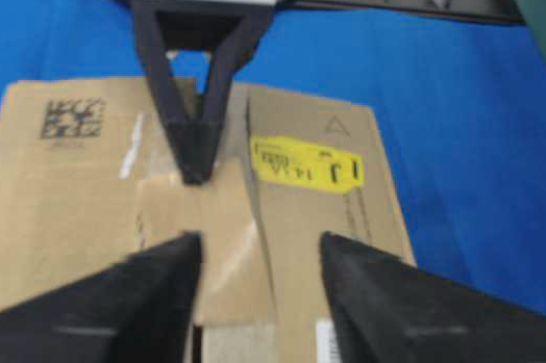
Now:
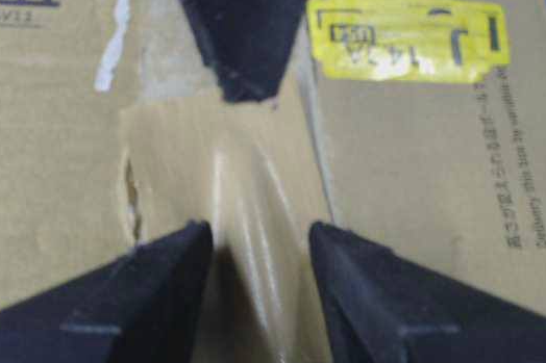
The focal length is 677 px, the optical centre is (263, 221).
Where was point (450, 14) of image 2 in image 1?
[331, 156]
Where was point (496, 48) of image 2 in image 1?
[356, 177]
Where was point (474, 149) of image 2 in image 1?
[341, 225]
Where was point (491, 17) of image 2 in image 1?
[354, 161]
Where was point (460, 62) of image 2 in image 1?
[335, 182]
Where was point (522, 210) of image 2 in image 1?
hidden
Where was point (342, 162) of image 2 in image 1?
[261, 225]
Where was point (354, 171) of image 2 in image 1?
[268, 230]
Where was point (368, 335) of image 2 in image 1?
on the gripper
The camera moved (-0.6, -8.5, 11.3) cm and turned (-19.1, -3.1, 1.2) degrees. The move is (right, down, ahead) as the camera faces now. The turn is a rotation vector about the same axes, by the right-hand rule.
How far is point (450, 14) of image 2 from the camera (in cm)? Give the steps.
Match in image 1: (331, 156)
Lens distortion: small
Without the rotation = (331, 156) rotated by (19.1, 3.1, -1.2) degrees = (373, -92)
Disparity in y = -92 - 14 = -106 px
Pixels from centre = -92 - 221 = -313 px
Depth = (focal length * move down - pixels from centre * move ahead) / disparity = (677 * (-8.5) - (-313) * 11.3) / (-106) = (-5754.5 - (-3536.9)) / (-106) = -2217.6 / (-106) = 20.9 cm
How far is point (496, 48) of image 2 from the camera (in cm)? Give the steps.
Match in image 1: (356, 177)
Lens distortion: small
Without the rotation = (356, 177) rotated by (19.1, 3.1, -1.2) degrees = (400, -68)
Disparity in y = -68 - 48 = -116 px
Pixels from centre = -68 - 221 = -289 px
Depth = (focal length * move down - pixels from centre * move ahead) / disparity = (677 * (-8.5) - (-289) * 11.3) / (-116) = (-5754.5 - (-3265.7)) / (-116) = -2488.8 / (-116) = 21.5 cm
